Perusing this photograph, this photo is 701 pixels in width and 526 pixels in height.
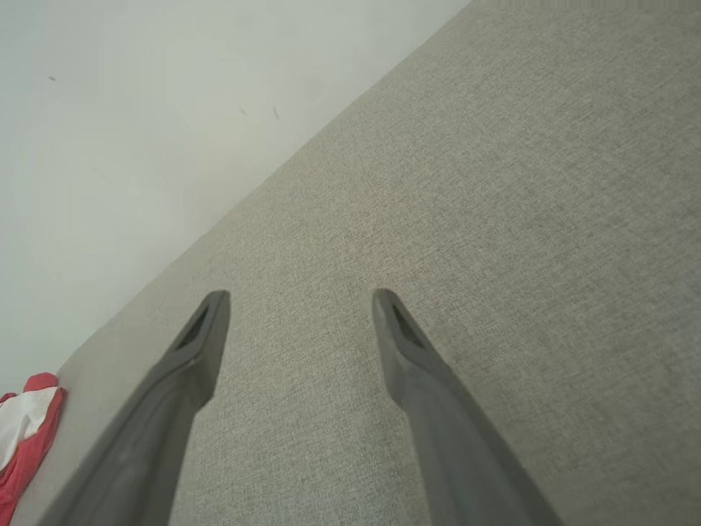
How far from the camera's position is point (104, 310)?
693mm

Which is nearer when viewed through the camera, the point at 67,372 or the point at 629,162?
the point at 629,162

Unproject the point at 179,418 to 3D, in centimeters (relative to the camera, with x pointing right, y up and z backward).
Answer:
(-3.5, -3.2, -6.9)

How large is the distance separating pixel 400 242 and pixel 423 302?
4.1 centimetres

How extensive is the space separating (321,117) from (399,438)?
483 mm

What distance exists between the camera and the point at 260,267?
273mm

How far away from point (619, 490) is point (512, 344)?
5.3 cm

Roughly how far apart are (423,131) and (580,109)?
91mm

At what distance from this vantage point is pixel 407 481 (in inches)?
5.61

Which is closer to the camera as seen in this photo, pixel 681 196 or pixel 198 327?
pixel 198 327

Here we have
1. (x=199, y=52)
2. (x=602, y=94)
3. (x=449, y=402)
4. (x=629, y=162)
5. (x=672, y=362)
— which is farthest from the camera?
(x=199, y=52)

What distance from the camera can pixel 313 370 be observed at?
0.190 meters

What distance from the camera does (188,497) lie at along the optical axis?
197 millimetres

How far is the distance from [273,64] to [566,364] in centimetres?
48.8

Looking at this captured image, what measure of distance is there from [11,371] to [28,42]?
0.768m

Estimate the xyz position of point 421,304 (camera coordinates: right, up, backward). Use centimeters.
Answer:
(3.3, -2.0, -17.5)

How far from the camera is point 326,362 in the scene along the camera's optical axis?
188 mm

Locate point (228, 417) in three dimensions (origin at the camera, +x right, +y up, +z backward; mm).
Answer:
(-74, -93, -209)

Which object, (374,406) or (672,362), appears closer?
(672,362)

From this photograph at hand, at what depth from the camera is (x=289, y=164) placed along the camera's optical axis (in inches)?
14.51

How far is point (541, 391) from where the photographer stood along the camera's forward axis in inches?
5.27

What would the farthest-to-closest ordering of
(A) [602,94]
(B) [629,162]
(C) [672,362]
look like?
1. (A) [602,94]
2. (B) [629,162]
3. (C) [672,362]

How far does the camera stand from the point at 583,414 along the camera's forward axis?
12.5cm
